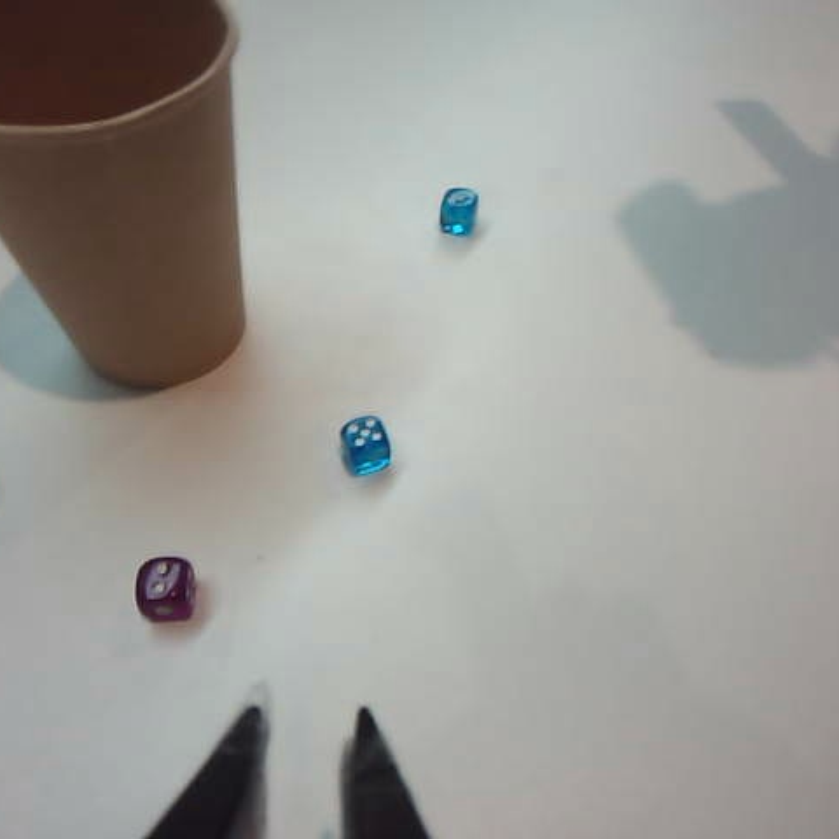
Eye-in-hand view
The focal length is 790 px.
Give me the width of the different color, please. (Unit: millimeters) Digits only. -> 14
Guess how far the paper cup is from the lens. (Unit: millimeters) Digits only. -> 175
